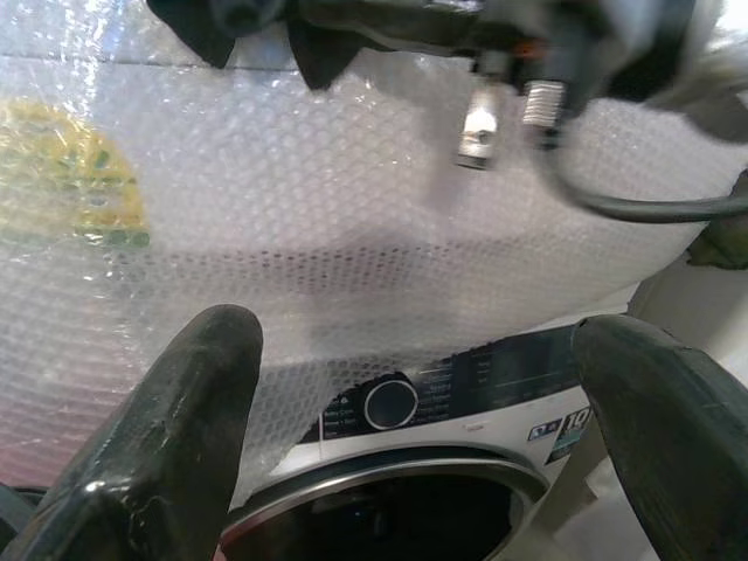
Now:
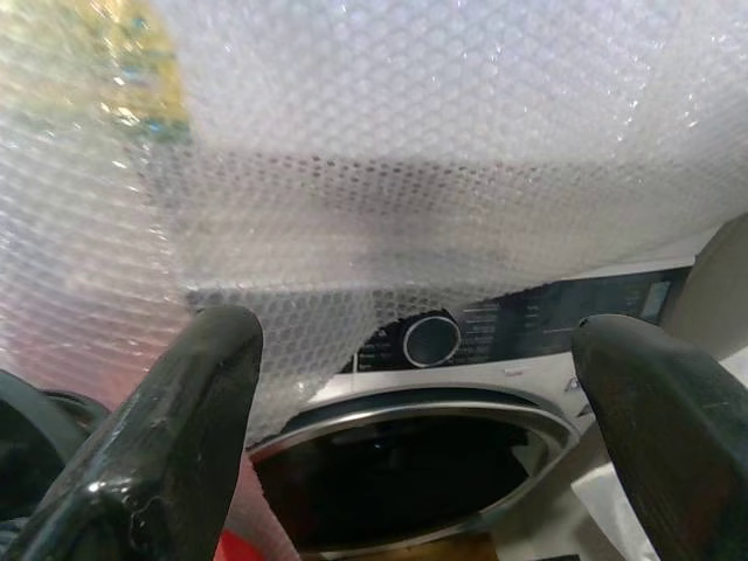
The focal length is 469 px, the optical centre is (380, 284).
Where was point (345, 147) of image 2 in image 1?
[288, 242]
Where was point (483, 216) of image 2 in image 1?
[419, 289]
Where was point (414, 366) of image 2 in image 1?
[376, 429]
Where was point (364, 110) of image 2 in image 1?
[300, 212]
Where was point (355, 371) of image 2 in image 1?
[322, 439]
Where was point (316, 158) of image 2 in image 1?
[263, 252]
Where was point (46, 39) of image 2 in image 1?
[23, 182]
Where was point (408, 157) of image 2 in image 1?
[345, 245]
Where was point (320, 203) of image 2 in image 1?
[271, 291]
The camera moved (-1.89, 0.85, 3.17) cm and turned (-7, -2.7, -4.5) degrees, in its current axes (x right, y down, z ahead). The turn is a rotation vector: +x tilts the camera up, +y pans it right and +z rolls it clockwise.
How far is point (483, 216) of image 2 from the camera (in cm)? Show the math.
Match in image 1: (419, 289)
Lens distortion: small
Corrected for the turn = (419, 289) rotated by (7, 2.7, 4.5) degrees = (443, 235)
Disparity in x = 443 - 483 = -40 px
Pixels from centre = 443 - 380 = 63 px
Depth = (focal length * move right - pixels from centre * move ahead) / disparity = (469 * (-1.89) - 63 * 3.17) / (-40) = (-886.41 - 199.71) / (-40) = -1086.12 / (-40) = 27.2 cm
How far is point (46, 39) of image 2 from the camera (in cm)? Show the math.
Match in image 1: (23, 182)
Lens distortion: small
Corrected for the turn = (23, 182) rotated by (7, 2.7, 4.5) degrees = (55, 97)
Disparity in y = 97 - 39 = 58 px
Pixels from centre = 97 - 284 = -187 px
Depth = (focal length * move down - pixels from centre * move ahead) / disparity = (469 * 0.85 - (-187) * 3.17) / 58 = (398.65 - (-592.79)) / 58 = 991.44 / 58 = 17.1 cm
